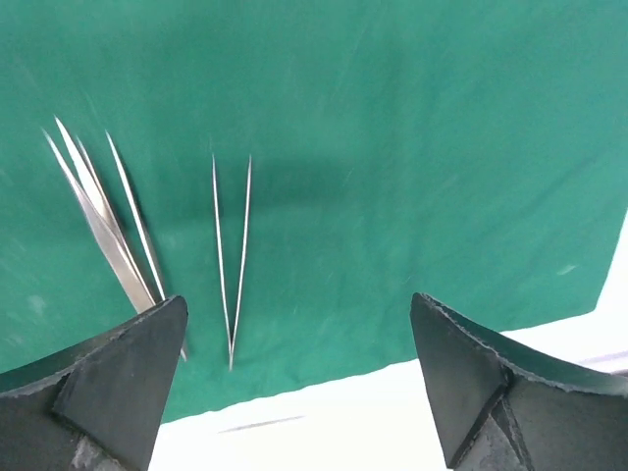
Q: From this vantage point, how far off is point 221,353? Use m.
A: About 0.243 m from the camera.
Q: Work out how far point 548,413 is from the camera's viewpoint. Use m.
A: Roughly 0.064 m from the viewpoint.
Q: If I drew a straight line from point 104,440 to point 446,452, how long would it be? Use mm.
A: Approximately 92 mm.
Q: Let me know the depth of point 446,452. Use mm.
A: About 112 mm.
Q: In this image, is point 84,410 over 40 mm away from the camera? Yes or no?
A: Yes
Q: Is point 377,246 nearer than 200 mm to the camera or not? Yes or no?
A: No
